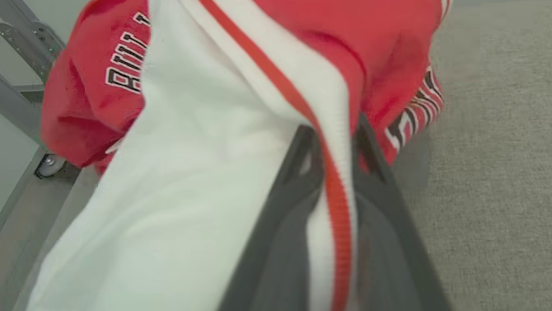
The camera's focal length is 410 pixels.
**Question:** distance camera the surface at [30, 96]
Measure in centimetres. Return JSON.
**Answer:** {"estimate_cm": 71.1}

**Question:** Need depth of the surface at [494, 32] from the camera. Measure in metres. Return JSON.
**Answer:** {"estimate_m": 0.254}

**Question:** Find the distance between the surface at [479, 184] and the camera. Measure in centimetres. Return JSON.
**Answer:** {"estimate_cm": 19.7}

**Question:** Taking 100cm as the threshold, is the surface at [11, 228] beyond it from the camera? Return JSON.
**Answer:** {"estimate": false}

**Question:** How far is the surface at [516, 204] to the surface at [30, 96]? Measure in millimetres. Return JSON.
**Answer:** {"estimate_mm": 752}

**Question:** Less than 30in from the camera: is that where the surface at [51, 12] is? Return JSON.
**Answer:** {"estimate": true}

